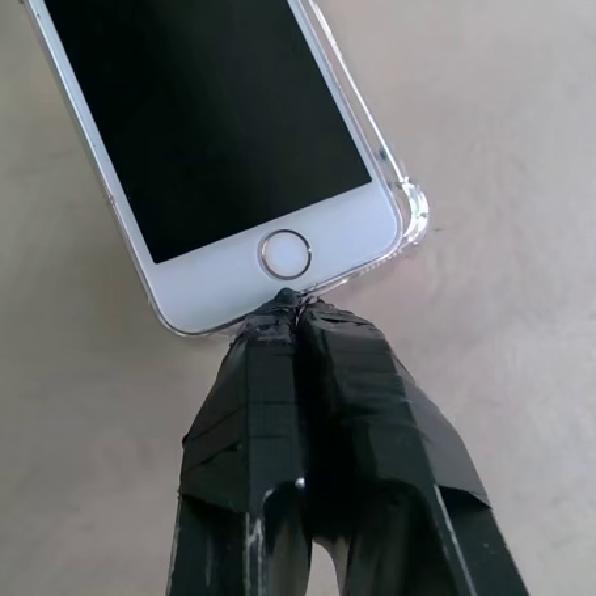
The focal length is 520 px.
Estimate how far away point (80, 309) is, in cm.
11.0
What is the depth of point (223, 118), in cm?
11.3
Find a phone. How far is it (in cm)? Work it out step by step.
Pixel: (245, 184)
Endpoints: (94, 158), (328, 59)
Span in the image = sqrt((328 - 94)^2 + (158 - 59)^2) = 254 px
Actual span ≈ 5.9 cm
Depth = focal length * actual span / span in the image = 520 * 5.9 / 254 = 12.1 cm
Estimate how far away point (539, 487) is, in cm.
12.1
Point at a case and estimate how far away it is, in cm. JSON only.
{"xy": [411, 203], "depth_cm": 11.9}
